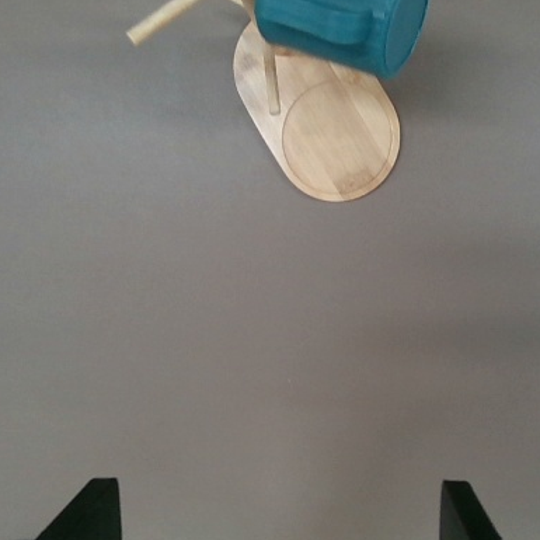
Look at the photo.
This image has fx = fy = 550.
Give the pixel coordinates of the cup.
column 345, row 14
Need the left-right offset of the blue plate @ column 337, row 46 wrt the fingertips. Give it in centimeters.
Not found
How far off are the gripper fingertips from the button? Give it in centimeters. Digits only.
Not in the image
